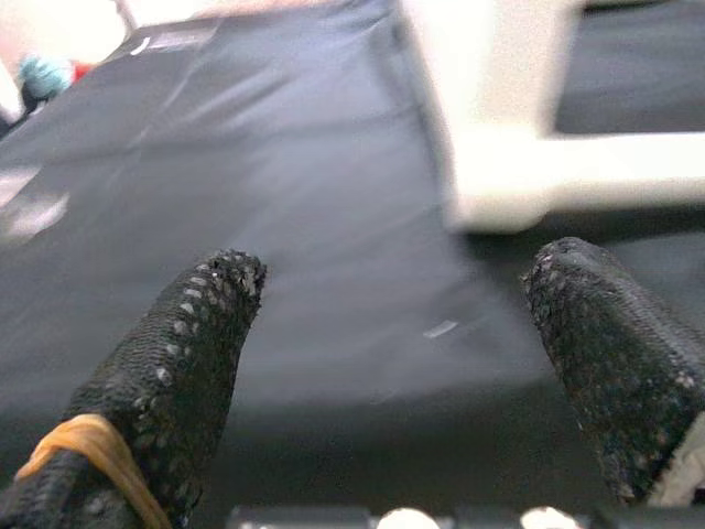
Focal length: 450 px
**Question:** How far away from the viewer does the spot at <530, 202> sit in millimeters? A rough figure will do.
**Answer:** I'd say 202 millimetres.

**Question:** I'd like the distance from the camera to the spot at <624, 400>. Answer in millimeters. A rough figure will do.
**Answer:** I'd say 68 millimetres.

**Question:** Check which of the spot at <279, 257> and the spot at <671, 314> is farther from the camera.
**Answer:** Farther: the spot at <279, 257>

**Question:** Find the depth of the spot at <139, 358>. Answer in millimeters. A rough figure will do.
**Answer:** That's 62 millimetres.

